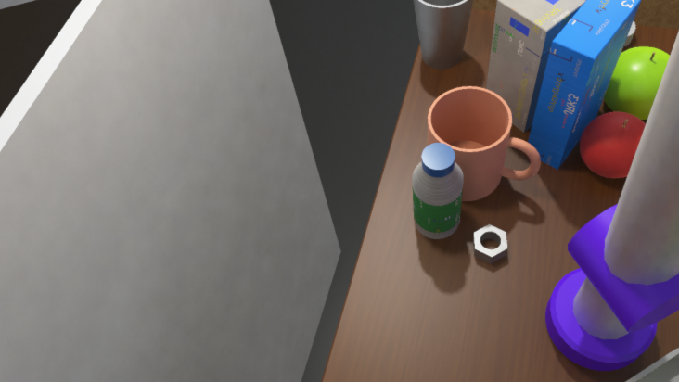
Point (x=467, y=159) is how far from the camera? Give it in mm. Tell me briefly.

581 millimetres or so.

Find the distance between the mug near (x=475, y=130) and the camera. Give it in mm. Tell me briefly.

Maybe 666 millimetres.

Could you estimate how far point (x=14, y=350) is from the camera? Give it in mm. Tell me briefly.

Around 523 millimetres.

